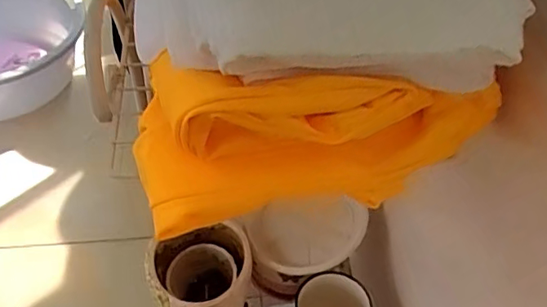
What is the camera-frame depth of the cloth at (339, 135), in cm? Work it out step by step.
Opposite edges: (150, 80), (497, 112)
Physical size across the line of sight ≈ 20.2 cm
Apparent size = √((497 - 150)² + (112 - 80)²) = 348 px
Focal length ≈ 540 px
Depth = focal length × physical size / apparent size = 540 × 20.2 / 348 = 31.3 cm
